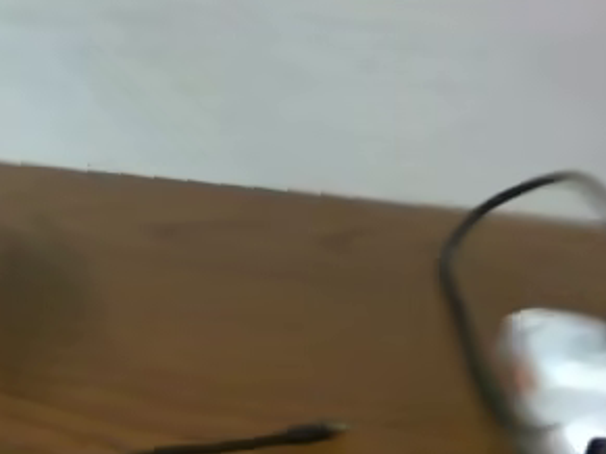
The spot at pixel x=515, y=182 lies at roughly 24.5 in from the camera.
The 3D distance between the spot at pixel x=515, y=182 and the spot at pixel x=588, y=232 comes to 2.9 in.
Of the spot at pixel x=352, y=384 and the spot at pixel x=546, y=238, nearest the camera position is the spot at pixel x=352, y=384.
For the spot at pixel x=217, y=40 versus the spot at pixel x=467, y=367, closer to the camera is the spot at pixel x=467, y=367.
